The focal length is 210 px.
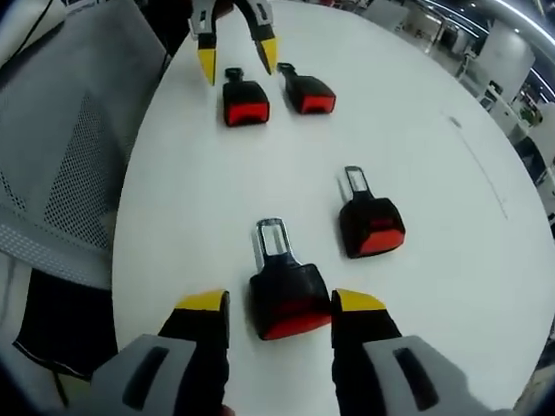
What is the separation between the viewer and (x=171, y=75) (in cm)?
29.5

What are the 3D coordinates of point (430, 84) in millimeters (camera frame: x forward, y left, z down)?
(419, -451, -356)

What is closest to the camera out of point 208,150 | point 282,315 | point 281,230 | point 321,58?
point 282,315

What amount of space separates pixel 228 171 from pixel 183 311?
152mm

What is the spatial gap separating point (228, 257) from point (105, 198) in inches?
6.44

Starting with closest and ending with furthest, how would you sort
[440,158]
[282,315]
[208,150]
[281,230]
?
[282,315], [281,230], [208,150], [440,158]

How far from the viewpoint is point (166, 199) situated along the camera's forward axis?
182mm

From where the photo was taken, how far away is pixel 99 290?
128mm

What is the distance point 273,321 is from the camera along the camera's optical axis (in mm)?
116

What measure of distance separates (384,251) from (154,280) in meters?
0.202

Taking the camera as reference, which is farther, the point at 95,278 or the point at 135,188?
the point at 135,188

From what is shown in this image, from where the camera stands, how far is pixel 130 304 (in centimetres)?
13.0

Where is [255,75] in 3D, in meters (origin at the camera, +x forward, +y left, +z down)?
(0.316, 0.037, -0.230)

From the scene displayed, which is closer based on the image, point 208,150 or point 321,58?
point 208,150

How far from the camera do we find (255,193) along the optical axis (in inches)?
7.86

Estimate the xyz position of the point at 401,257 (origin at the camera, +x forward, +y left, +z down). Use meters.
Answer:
(0.188, -0.128, 0.051)

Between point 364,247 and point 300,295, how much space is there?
7.3 centimetres

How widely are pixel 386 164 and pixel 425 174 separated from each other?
7.6cm

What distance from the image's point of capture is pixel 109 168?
200mm

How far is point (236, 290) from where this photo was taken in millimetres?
154

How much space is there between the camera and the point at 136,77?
0.244 meters

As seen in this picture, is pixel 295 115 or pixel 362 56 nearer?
pixel 295 115

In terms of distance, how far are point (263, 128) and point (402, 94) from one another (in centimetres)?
32.9
